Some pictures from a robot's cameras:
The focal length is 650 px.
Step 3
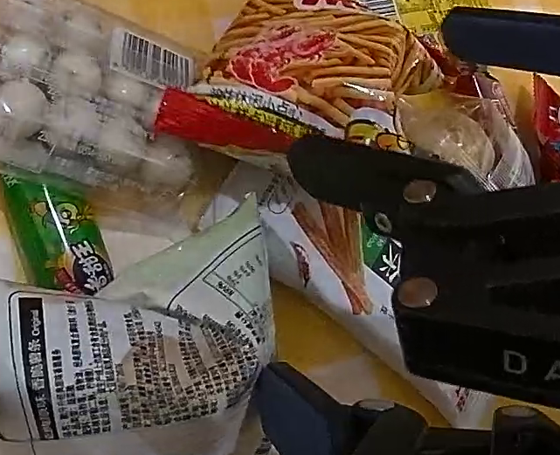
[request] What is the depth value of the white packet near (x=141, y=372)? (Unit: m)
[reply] 0.138 m
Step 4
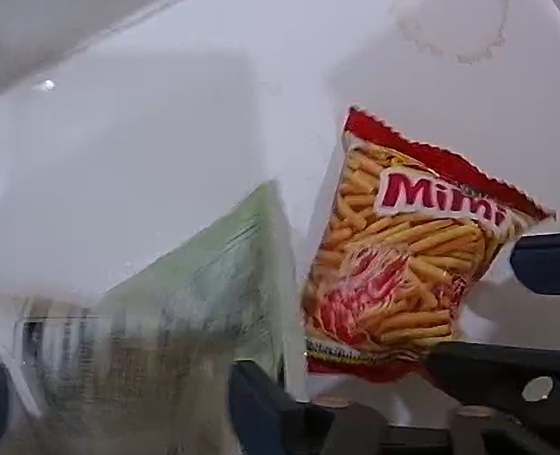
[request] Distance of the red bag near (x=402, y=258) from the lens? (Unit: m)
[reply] 0.211 m
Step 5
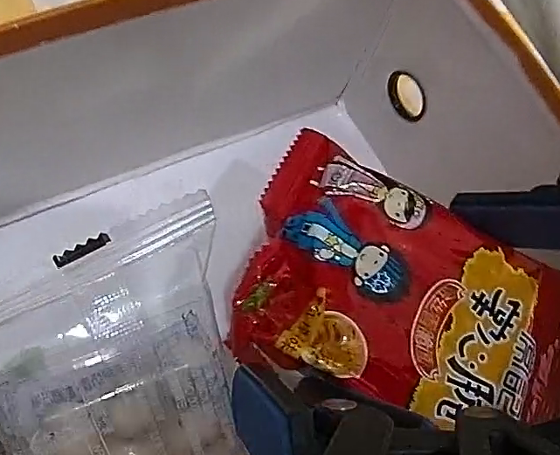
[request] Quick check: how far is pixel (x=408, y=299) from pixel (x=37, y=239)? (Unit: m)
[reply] 0.154 m
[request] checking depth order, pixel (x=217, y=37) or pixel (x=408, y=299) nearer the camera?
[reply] Pixel (x=408, y=299)
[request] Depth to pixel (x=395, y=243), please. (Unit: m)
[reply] 0.193 m
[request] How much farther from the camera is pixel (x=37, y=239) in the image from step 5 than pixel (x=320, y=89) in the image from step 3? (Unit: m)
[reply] 0.076 m
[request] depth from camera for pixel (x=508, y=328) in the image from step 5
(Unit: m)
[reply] 0.188 m
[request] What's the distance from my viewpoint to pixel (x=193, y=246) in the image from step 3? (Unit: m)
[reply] 0.163 m
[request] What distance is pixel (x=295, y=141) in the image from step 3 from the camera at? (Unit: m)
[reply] 0.179 m
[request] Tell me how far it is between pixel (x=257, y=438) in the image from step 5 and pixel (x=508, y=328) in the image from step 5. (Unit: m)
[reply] 0.097 m
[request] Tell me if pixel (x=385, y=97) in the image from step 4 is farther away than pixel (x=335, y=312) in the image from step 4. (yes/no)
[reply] Yes
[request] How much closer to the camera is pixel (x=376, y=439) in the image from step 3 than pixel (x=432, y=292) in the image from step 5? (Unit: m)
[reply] 0.093 m
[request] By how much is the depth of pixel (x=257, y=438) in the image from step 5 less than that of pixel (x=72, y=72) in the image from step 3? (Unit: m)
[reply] 0.043 m
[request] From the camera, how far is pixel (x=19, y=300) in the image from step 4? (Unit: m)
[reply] 0.234 m
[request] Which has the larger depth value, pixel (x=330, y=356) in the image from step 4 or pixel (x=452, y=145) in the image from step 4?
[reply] Pixel (x=452, y=145) in the image from step 4
